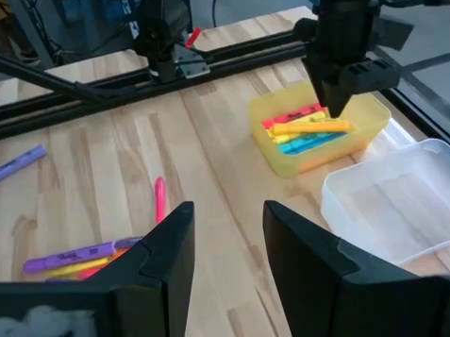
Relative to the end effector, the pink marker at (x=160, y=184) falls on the left.
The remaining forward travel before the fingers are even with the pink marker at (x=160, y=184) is 13.2 in.
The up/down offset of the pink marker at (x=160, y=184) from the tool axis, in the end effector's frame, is 5.4 in down.
